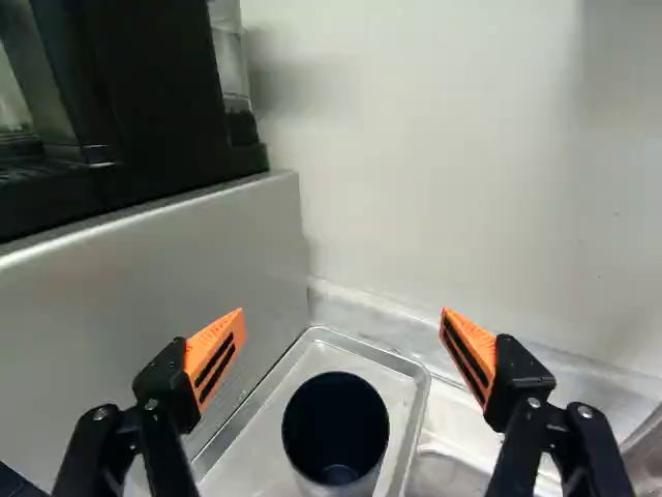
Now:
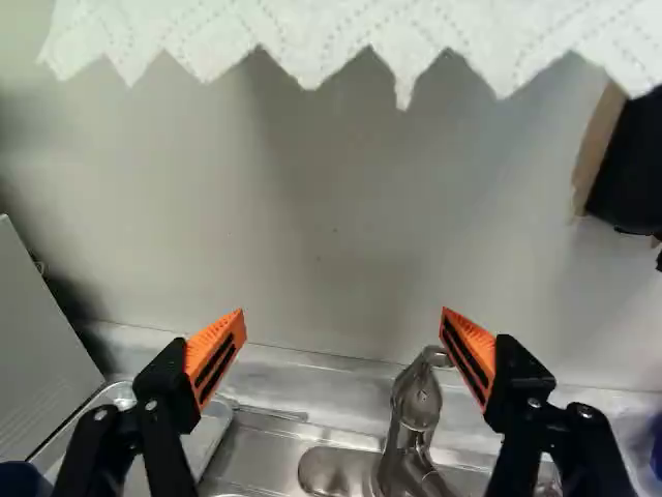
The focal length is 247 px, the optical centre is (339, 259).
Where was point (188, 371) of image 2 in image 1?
on the gripper
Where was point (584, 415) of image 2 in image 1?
on the gripper
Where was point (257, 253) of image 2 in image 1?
[502, 230]
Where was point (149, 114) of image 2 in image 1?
[448, 90]
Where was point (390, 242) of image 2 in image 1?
out of view
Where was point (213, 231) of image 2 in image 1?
[462, 204]
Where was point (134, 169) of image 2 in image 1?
[406, 141]
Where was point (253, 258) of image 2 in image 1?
[495, 235]
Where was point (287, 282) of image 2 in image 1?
[523, 262]
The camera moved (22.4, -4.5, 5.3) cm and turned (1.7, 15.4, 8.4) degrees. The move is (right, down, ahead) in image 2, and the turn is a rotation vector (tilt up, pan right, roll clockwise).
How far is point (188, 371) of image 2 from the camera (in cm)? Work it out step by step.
Same point in image 1: it moves with the camera, so can't triangulate
Depth by eye ~ 11.7 cm
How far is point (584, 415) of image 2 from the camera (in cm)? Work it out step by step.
Same point in image 1: it moves with the camera, so can't triangulate
Depth by eye ~ 9.6 cm
